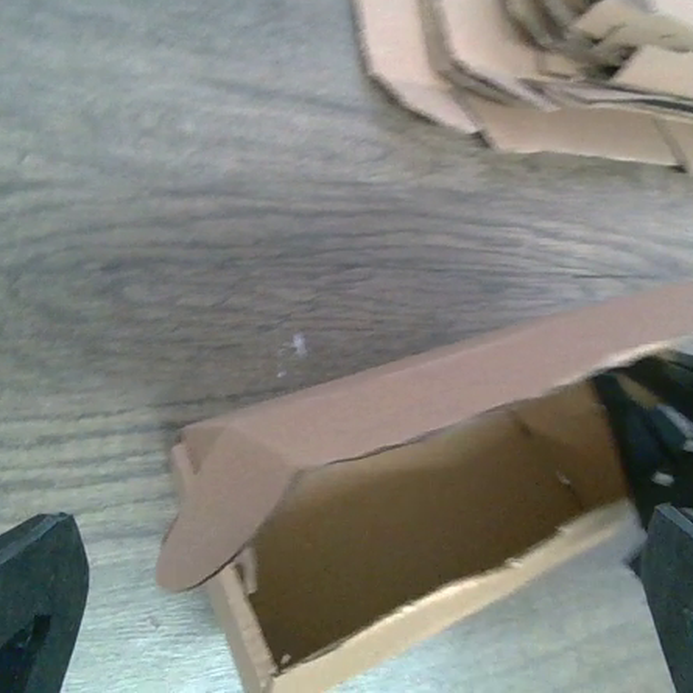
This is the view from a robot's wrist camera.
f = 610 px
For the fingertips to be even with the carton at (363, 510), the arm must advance 15.1 cm.
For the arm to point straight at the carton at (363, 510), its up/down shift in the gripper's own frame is 12.8 cm down.
